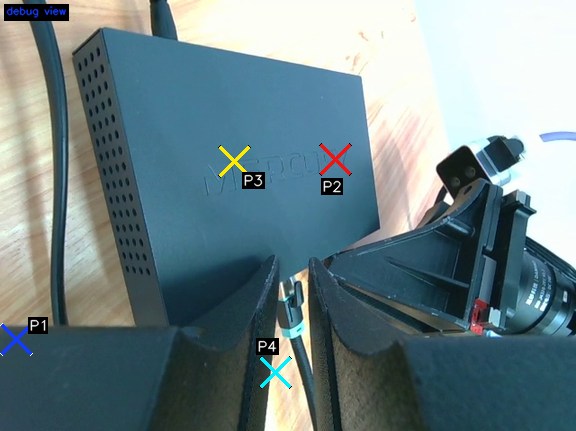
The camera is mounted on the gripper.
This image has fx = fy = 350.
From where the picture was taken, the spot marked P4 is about 18.8 centimetres away.
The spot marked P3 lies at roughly 13.7 centimetres from the camera.
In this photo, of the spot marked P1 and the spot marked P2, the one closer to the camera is the spot marked P1.
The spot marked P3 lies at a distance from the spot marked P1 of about 10.9 centimetres.
